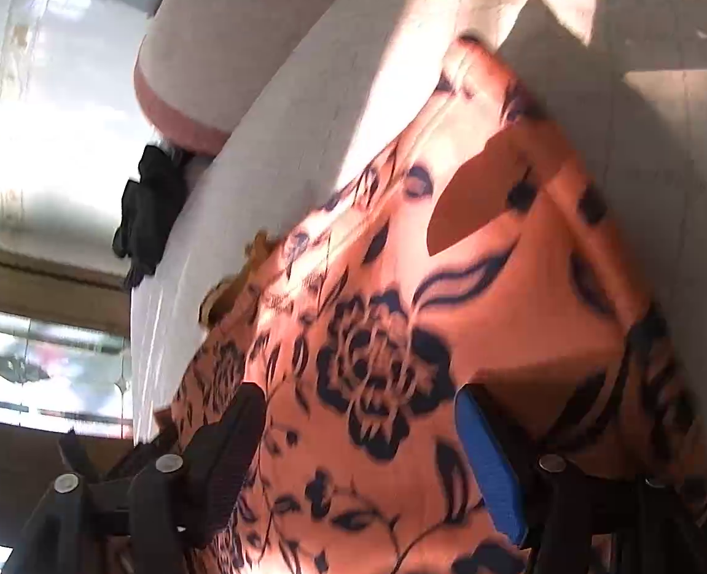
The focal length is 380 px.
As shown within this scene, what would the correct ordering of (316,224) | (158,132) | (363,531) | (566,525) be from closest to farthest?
1. (566,525)
2. (363,531)
3. (316,224)
4. (158,132)

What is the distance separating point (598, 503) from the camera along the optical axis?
6.1cm

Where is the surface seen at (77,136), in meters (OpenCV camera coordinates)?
(-0.751, -0.406, 0.768)

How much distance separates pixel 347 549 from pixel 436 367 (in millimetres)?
94

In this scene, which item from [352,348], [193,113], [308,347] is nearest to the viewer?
[352,348]

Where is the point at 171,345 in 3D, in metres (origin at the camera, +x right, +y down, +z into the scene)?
(-0.269, 0.086, 0.512)

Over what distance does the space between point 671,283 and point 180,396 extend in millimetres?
428

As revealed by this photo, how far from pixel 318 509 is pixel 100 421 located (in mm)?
1185

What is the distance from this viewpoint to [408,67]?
218mm

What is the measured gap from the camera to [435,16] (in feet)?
0.67

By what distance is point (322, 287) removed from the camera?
0.676 ft

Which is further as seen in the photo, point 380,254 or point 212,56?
point 212,56

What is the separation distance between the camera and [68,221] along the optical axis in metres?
1.03

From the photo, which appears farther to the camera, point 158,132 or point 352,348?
point 158,132

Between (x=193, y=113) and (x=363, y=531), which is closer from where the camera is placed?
(x=363, y=531)

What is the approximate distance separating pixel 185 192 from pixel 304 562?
619mm

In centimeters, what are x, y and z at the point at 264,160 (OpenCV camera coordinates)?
(-9.3, -13.2, 37.3)

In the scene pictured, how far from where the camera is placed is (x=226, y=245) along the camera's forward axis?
15.79 inches

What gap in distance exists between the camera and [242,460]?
0.09 metres

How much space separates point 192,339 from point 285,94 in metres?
0.31

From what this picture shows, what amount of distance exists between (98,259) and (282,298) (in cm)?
130.1

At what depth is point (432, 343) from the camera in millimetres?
138

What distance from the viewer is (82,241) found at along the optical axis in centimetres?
114.5
